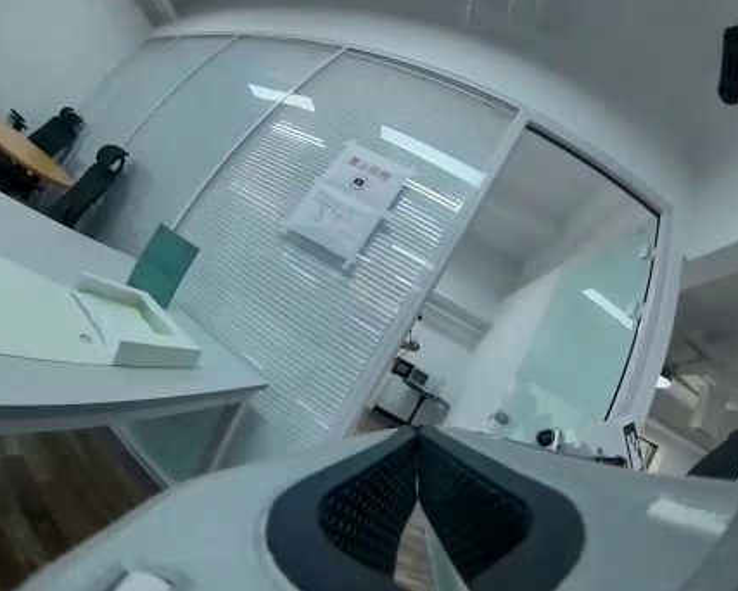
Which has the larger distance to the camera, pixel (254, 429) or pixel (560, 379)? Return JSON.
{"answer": "pixel (560, 379)"}
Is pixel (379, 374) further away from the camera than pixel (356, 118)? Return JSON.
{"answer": false}
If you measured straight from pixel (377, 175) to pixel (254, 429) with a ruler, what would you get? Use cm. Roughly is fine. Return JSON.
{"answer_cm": 108}
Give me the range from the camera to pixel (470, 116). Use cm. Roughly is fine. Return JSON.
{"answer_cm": 106}
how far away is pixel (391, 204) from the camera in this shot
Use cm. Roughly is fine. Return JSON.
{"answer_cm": 100}
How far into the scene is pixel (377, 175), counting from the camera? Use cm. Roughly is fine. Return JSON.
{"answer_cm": 102}
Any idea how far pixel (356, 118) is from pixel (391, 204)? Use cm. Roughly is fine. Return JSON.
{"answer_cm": 53}
